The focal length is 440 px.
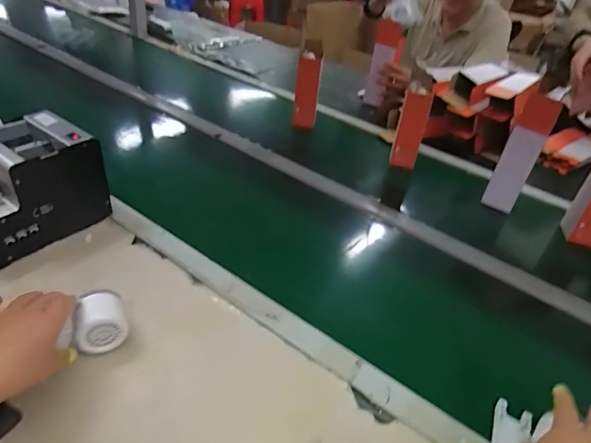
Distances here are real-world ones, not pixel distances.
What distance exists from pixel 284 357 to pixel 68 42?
1.370m

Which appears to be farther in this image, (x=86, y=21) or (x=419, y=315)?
(x=86, y=21)

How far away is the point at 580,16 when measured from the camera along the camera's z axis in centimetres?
120.7

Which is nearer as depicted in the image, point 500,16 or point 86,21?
point 500,16

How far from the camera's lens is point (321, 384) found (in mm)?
516

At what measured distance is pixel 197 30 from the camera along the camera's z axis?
1644 millimetres

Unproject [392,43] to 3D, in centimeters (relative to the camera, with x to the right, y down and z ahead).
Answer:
(25.9, -47.5, 115.2)

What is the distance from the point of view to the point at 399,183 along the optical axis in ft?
3.074

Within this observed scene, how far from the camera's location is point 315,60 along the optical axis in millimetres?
983

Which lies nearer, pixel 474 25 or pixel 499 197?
pixel 499 197

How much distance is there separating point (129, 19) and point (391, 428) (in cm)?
158.9

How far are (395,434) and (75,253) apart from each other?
0.501 meters

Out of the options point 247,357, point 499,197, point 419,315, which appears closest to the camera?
point 247,357

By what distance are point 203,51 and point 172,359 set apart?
3.855ft

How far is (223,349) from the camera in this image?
1.751ft

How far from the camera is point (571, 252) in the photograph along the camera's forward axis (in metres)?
0.864

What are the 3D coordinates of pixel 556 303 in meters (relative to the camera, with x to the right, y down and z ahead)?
(0.429, 0.134, 0.701)

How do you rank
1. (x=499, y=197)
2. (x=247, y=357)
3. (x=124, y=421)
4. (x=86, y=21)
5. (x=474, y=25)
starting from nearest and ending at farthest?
(x=124, y=421), (x=247, y=357), (x=499, y=197), (x=474, y=25), (x=86, y=21)

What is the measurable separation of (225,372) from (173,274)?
7.14 inches

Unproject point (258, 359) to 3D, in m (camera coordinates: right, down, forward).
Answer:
(-0.045, 0.168, 0.530)

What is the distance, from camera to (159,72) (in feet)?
5.309

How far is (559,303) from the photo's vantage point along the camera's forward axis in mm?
697

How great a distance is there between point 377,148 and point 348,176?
13.4 centimetres
